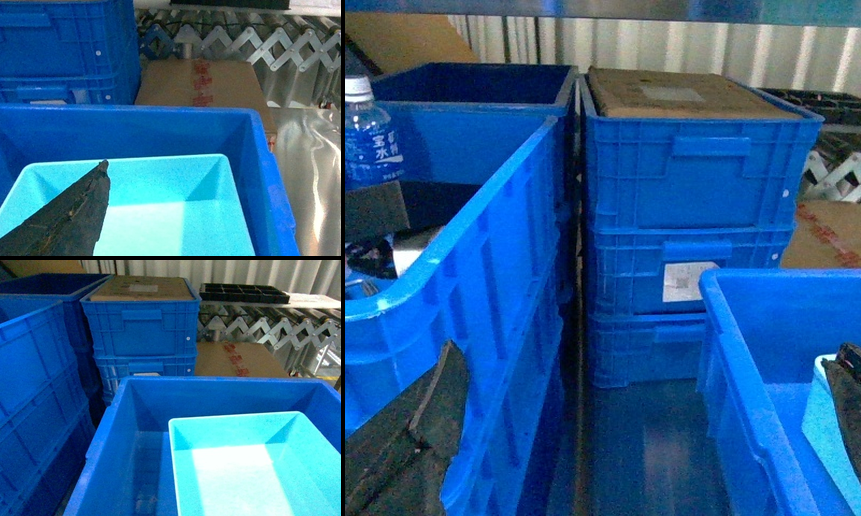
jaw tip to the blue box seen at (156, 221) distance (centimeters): 43.7
